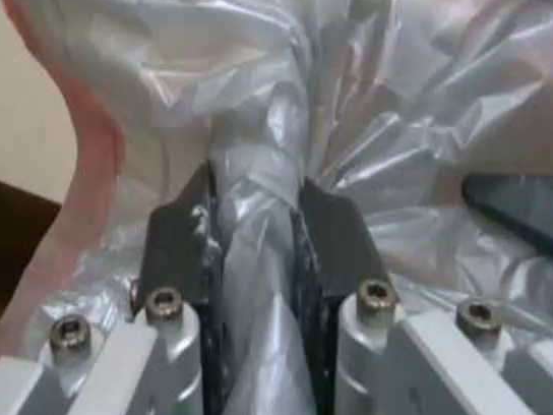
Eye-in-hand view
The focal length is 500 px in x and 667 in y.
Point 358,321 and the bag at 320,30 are 74 millimeters apart.
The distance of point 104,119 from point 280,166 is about 59 millimeters.
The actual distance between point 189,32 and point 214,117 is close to 20 millimeters.
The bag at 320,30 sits 147 millimeters from the camera.
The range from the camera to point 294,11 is 144 millimeters.
